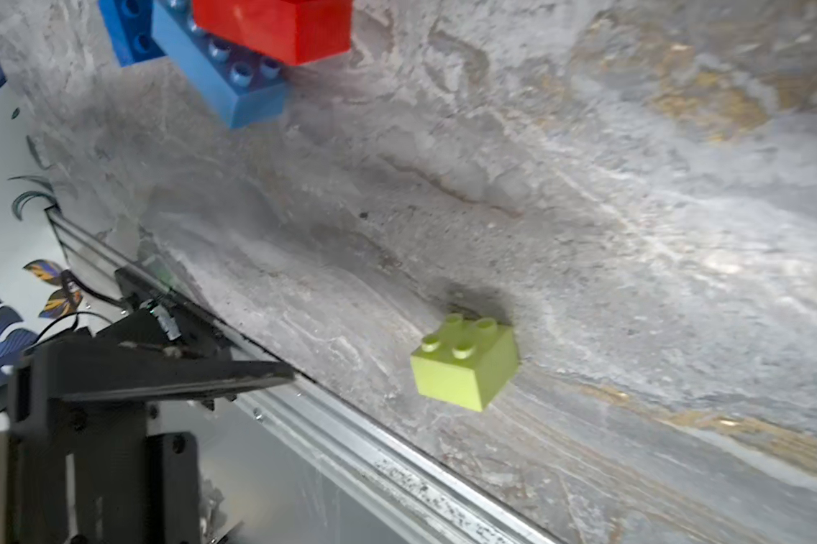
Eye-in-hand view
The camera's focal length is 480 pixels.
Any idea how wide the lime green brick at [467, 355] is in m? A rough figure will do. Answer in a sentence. The lime green brick at [467, 355] is approximately 0.04 metres in width.
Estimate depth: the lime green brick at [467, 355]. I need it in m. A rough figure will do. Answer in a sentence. The distance between the lens and the lime green brick at [467, 355] is 0.19 metres.
